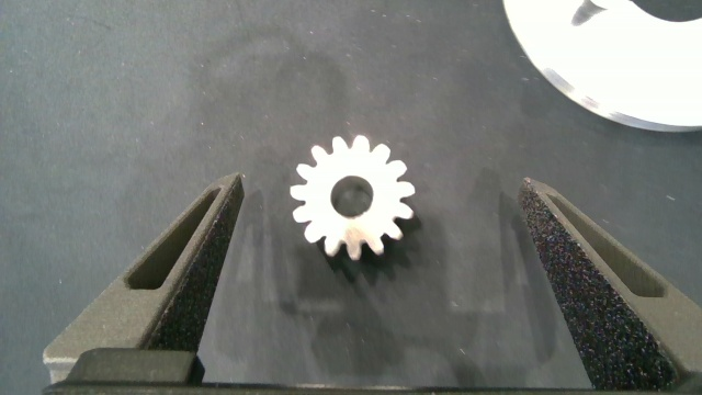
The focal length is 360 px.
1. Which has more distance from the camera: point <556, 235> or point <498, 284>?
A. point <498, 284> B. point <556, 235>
A.
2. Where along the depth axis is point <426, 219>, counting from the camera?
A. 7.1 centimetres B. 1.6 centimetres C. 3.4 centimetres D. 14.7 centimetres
D.
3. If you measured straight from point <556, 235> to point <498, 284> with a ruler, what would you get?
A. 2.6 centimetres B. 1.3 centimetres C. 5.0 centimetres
C.
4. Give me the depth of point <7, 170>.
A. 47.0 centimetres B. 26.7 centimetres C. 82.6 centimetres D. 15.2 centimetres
D.
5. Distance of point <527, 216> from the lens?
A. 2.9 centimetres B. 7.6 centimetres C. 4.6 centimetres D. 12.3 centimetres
D.
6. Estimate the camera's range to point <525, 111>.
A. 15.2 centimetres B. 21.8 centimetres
A.
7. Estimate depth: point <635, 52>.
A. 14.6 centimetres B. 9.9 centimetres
A.
